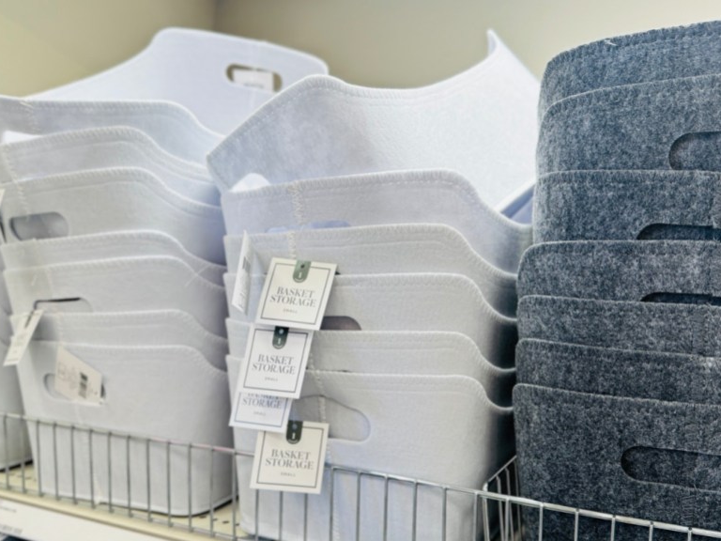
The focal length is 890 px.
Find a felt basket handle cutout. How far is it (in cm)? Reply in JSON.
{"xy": [705, 235], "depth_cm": 53.5}
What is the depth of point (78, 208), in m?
0.706
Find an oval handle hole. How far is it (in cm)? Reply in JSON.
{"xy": [694, 471], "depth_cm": 53.1}
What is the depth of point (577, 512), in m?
0.546
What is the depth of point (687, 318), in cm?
52.2
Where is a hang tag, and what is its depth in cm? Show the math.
Pixel: (243, 276)
Edges: (239, 311), (247, 233)
Apparent size = sqrt((247 - 239)^2 + (311 - 233)^2) = 78 px
Actual size: about 5.6 cm
Distance = focal length * actual size / apparent size = 890 * 5.6 / 78 = 63.9 cm
